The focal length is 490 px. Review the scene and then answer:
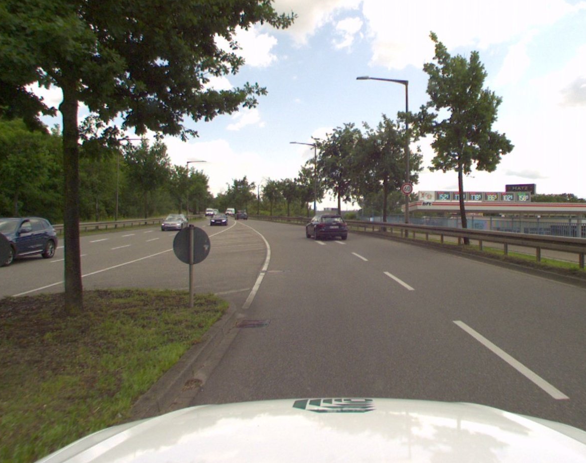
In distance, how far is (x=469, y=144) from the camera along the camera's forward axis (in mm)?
17535

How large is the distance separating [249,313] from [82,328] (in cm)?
259

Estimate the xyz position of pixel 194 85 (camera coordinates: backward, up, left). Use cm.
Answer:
(-759, 223, 150)

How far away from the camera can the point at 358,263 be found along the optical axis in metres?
15.2

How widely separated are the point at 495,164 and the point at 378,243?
727cm

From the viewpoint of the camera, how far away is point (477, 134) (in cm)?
1870

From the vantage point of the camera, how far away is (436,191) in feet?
163

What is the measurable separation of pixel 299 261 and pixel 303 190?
136 feet

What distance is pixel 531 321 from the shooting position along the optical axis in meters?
6.65

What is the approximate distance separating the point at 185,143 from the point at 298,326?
10.9 ft

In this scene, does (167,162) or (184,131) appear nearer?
(184,131)

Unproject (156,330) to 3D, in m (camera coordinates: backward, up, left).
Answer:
(-6.51, -1.25, 1.73)

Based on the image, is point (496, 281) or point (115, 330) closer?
point (115, 330)

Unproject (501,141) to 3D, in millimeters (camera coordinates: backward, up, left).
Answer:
(-18251, 3428, -8102)

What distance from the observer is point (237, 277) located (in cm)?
1297

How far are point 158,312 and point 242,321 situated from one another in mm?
1270

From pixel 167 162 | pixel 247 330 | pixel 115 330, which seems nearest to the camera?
pixel 115 330

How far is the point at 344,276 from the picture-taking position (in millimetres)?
12436

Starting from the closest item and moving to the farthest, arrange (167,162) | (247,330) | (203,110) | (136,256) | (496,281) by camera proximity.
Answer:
(247,330), (203,110), (496,281), (136,256), (167,162)

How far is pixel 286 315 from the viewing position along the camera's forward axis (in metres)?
8.00

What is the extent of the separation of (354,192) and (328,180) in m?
3.49

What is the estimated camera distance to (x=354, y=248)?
20.8 metres

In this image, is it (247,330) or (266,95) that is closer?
(247,330)
